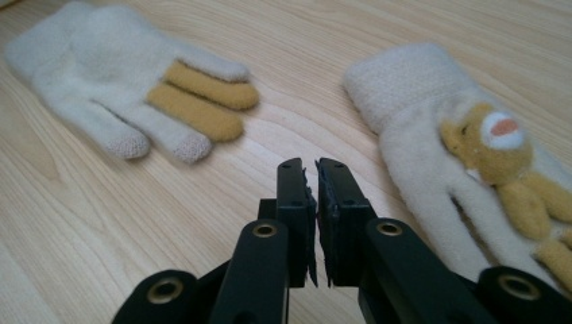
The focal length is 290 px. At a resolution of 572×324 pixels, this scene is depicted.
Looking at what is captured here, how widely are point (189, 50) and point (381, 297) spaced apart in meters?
0.197

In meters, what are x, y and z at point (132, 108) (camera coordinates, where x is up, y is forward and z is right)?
(0.034, 0.188, -0.099)

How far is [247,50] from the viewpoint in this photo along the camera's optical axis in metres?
0.228

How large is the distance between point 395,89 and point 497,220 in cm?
8.7

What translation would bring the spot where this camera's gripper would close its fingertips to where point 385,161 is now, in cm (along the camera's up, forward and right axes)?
(0.7, 5.2, 4.7)

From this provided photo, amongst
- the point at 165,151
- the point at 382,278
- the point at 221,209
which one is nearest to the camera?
the point at 382,278

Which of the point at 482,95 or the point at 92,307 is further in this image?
the point at 482,95

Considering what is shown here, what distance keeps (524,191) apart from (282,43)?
0.182 meters

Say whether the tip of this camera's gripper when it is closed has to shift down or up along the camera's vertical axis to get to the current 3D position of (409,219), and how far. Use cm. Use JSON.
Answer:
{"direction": "down", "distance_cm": 2.4}

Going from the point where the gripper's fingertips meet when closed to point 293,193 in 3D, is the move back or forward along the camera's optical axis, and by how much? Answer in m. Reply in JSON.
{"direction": "back", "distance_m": 0.031}

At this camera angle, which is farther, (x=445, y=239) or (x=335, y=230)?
(x=445, y=239)

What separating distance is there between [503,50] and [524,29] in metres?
0.033

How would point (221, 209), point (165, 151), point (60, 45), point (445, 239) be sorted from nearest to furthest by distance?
point (445, 239), point (221, 209), point (165, 151), point (60, 45)

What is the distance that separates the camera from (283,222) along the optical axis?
0.246 ft

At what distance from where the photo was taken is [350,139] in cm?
18.2

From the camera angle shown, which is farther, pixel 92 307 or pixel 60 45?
pixel 60 45

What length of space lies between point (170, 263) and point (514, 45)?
27.7 centimetres

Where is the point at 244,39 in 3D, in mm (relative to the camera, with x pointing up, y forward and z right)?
(98, 235, -33)

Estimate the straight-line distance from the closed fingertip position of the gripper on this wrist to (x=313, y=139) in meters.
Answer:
0.074

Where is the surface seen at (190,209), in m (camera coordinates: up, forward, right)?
(-0.027, 0.162, -0.052)

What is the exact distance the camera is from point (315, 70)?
0.700 feet

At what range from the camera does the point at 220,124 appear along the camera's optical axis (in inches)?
7.03

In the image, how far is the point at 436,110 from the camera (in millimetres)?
166

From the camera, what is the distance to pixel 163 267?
146 mm

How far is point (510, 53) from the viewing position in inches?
8.43

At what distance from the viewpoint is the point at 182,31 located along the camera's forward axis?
24.4cm

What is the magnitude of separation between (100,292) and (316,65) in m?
0.191
